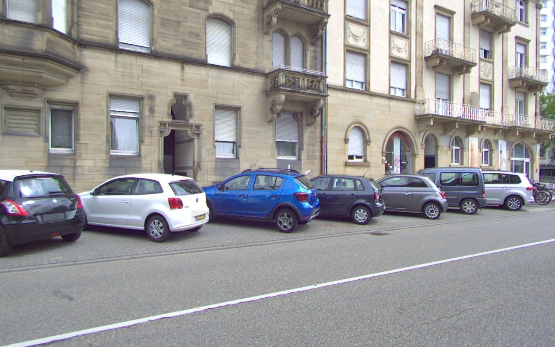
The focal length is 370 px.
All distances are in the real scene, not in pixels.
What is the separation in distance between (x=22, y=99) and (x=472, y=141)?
86.8ft

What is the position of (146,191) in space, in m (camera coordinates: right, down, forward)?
(-2.99, 0.40, 8.28)

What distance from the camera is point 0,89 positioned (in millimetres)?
10961

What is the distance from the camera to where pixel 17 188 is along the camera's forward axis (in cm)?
673

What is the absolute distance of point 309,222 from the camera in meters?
11.2

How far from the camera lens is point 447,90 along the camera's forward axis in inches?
991

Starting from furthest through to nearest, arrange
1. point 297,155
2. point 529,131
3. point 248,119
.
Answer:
point 529,131, point 297,155, point 248,119

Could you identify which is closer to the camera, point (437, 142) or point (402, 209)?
point (402, 209)

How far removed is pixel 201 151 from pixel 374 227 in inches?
294

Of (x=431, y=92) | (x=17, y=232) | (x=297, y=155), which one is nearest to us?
(x=17, y=232)

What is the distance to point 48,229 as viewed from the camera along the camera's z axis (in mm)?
6896

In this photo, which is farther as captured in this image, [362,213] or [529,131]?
[529,131]

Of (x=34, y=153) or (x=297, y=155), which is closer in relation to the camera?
(x=34, y=153)

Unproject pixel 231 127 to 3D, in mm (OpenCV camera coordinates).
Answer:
(-2007, -1943, 16021)

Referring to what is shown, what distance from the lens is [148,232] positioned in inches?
324

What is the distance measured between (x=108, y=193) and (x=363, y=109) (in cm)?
1497

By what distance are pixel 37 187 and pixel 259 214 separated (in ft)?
17.8

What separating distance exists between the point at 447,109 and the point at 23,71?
77.9 ft

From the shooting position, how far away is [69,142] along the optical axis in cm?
1272

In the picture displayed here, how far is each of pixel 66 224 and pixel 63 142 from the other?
678 centimetres

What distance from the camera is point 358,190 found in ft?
38.8

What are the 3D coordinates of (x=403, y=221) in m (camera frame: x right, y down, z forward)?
(4.01, 1.47, 12.23)

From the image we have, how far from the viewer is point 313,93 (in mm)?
16921
